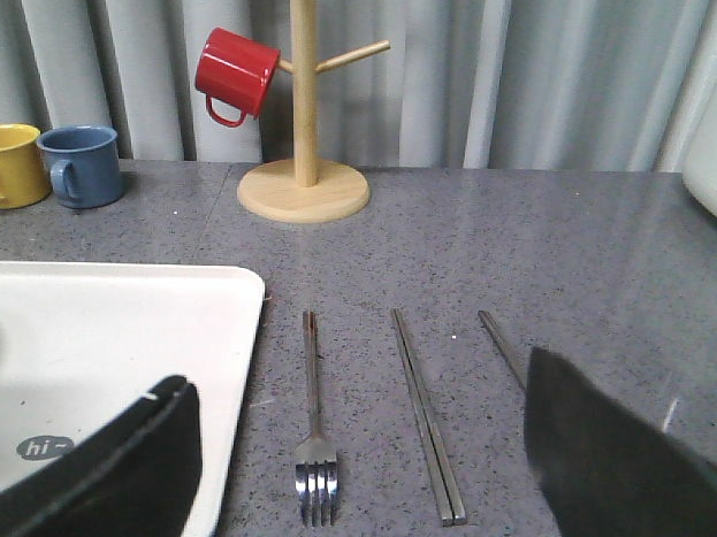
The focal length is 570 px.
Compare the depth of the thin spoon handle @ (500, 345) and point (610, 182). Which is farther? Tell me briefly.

My answer is point (610, 182).

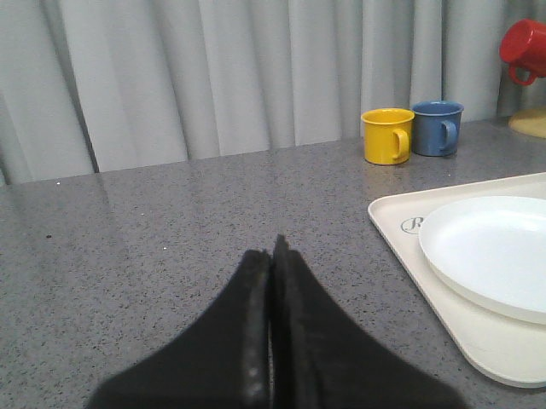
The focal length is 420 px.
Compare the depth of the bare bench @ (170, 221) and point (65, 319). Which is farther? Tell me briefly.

My answer is the bare bench @ (170, 221).

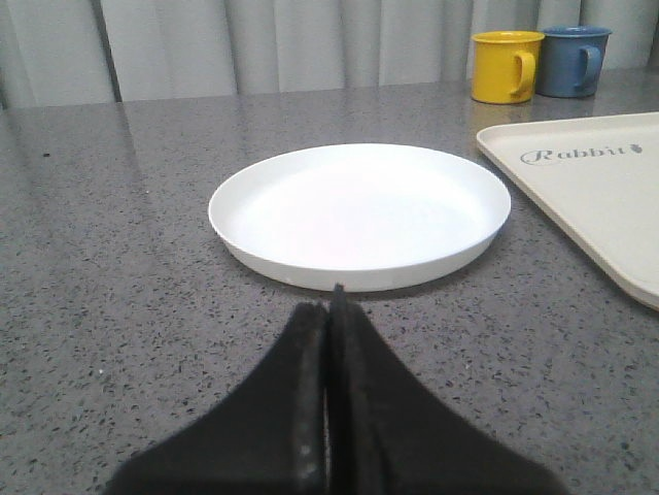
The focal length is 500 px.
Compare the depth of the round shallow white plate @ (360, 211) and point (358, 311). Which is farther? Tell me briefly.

My answer is the round shallow white plate @ (360, 211).

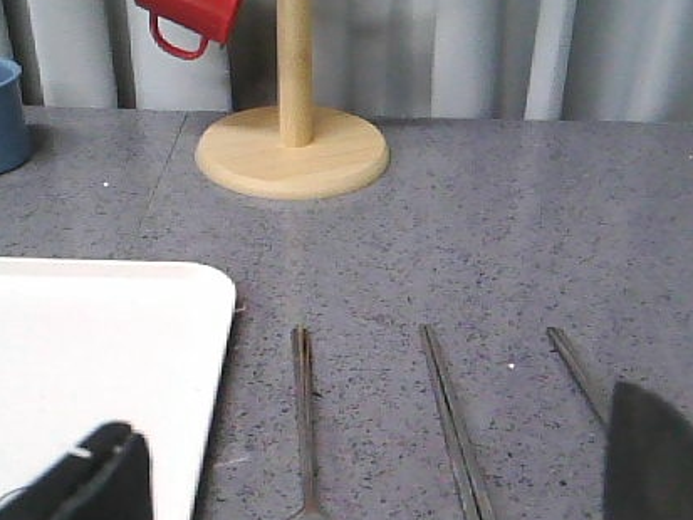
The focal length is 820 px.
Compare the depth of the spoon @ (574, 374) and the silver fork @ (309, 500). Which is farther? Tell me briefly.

My answer is the spoon.

